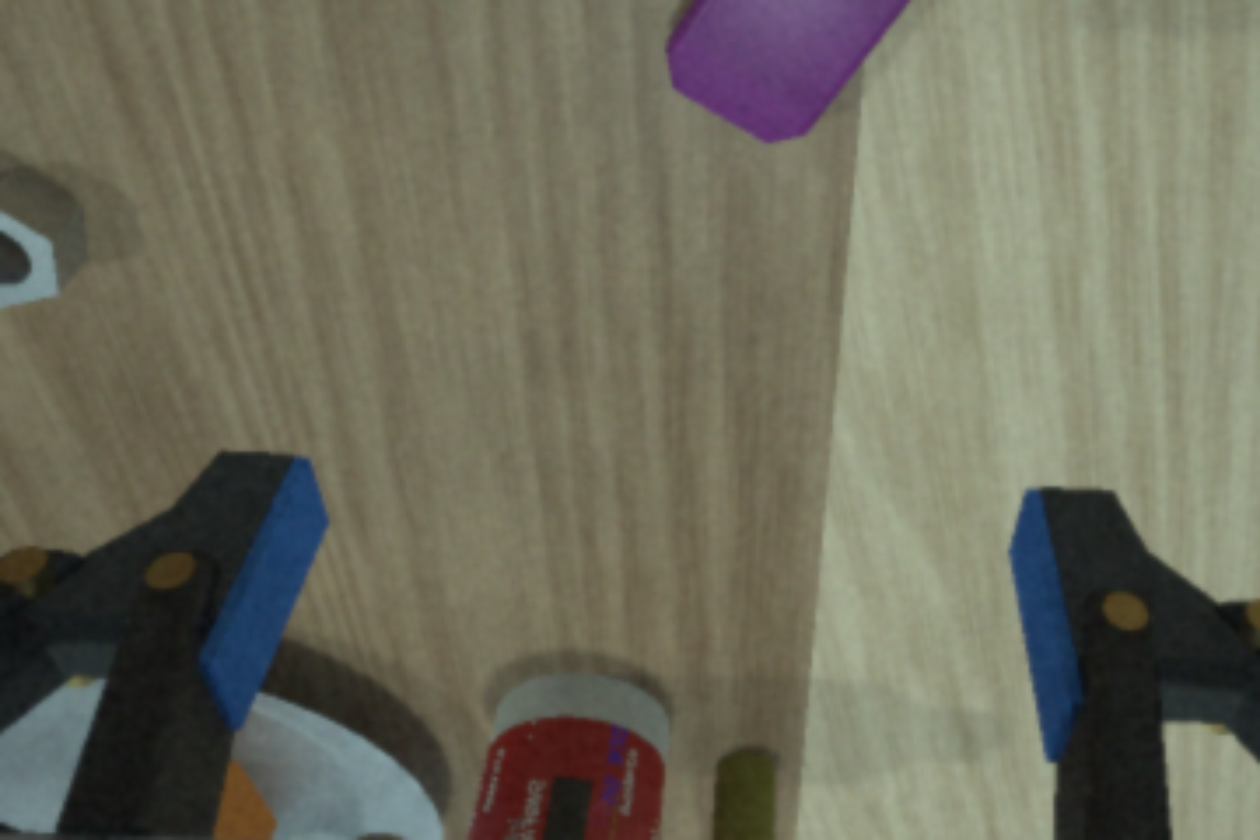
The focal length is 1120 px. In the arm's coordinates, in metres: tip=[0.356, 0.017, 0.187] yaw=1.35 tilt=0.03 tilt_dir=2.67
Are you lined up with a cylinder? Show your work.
Cylinder: at (743, 806)
Going straight down, the gripper lands at: (717, 98)
Error right in the image: about 0.013 m
Error up in the image: about -0.251 m
Image right, in the arm's axes = (cos(yaw), sin(yaw)) = (cos(1.35), sin(1.35)) = (0.219, 0.976)
Image up, in the arm's axes = (-sin(yaw), cos(yaw)) = (-0.976, 0.219)
Move = error right * image right + error up * image up = 0.013 * (0.219, 0.976) + (-0.251) * (-0.976, 0.219) = (0.248, -0.042) m
Goal = tip + move = (0.356, 0.017) + (0.248, -0.042) = (0.604, -0.025) m
Distance to move = sqrt(0.248^2 + (-0.042)^2) = 0.252 m
Lined up (within 0.02 m)? 0.252 >= 0.02, so no
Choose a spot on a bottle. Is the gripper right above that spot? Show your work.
Bottle: at (572, 768)
Going straight down, the gripper lands at: (717, 98)
Error right in the image: about -0.038 m
Error up in the image: about -0.210 m
Image right, in the arm's axes = (cos(yaw), sin(yaw)) = (cos(1.35), sin(1.35)) = (0.219, 0.976)
Image up, in the arm's axes = (-sin(yaw), cos(yaw)) = (-0.976, 0.219)
Move = error right * image right + error up * image up = -0.038 * (0.219, 0.976) + (-0.210) * (-0.976, 0.219) = (0.197, -0.083) m
Goal = tip + move = (0.356, 0.017) + (0.197, -0.083) = (0.553, -0.066) m
Distance to move = sqrt(0.197^2 + (-0.083)^2) = 0.214 m
Lined up (within 0.02 m)? 0.214 >= 0.02, so no
